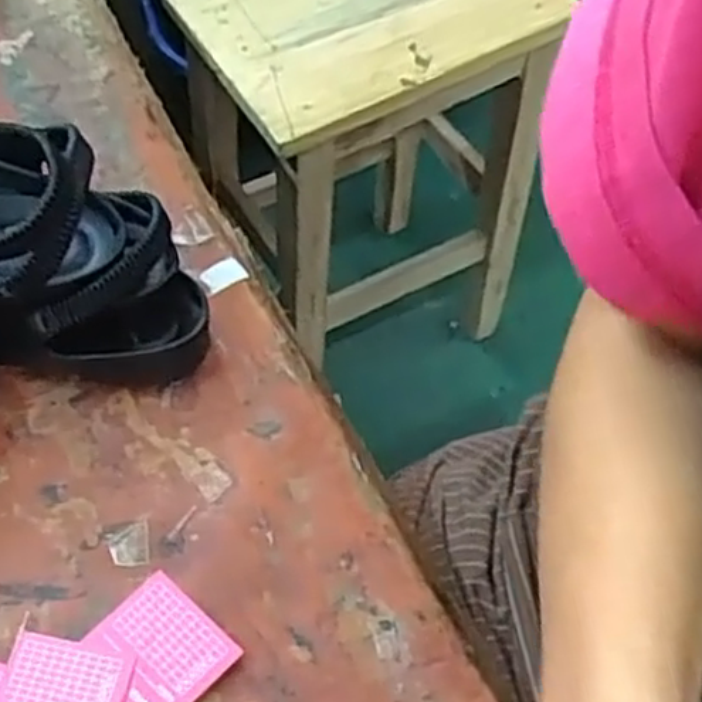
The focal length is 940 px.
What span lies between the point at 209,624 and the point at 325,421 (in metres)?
0.120

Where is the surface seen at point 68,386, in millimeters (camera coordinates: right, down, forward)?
(-144, 18, 470)

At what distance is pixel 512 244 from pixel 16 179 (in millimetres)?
852

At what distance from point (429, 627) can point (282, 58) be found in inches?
25.45

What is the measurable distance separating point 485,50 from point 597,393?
2.150 ft

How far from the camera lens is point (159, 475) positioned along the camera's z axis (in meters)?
0.446

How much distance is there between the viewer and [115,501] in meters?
0.436

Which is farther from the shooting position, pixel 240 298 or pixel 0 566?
pixel 240 298

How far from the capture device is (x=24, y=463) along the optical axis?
44.5 centimetres

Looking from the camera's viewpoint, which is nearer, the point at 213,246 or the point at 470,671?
the point at 470,671

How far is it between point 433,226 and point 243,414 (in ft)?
3.600

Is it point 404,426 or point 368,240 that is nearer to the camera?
point 404,426

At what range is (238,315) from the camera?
1.636 feet

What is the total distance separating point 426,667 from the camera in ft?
1.310

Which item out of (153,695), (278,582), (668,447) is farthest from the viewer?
(278,582)

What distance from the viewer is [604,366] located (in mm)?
337

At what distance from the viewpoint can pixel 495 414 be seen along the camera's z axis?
133.2 centimetres

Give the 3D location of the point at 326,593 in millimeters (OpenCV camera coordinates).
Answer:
(-11, 109, 417)

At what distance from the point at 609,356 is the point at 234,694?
0.671 ft

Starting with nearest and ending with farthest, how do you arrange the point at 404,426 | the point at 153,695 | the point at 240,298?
the point at 153,695
the point at 240,298
the point at 404,426

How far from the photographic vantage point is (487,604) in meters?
0.479

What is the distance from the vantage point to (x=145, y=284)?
0.446 m

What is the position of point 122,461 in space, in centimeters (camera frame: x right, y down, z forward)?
(-11.1, 5.4, 44.9)
